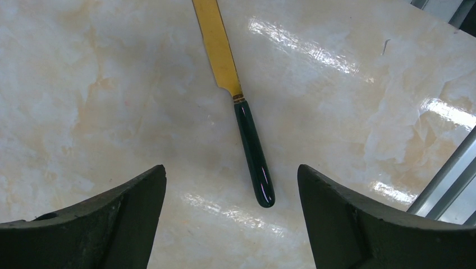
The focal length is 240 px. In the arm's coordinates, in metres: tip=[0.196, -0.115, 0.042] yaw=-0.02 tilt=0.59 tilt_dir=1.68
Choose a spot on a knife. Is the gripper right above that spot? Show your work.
Knife: at (207, 10)
Spot straight below the gripper: (235, 152)
Offset right in the image ≈ -0.019 m
Offset up in the image ≈ 0.094 m
Image right, in the arm's axes = (cos(yaw), sin(yaw)) = (cos(-0.02), sin(-0.02)) = (1.000, -0.020)
Image up, in the arm's axes = (-sin(yaw), cos(yaw)) = (0.020, 1.000)
Move = offset right × image right + offset up × image up = -0.019 × (1.000, -0.020) + 0.094 × (0.020, 1.000) = (-0.017, 0.094) m
Target = tip + move = (0.196, -0.115) + (-0.017, 0.094) = (0.179, -0.021) m
Distance to move = √((-0.017)² + 0.094²) = 0.096 m
Lined up (within 0.02 m)? 0.096 ≥ 0.02, so no
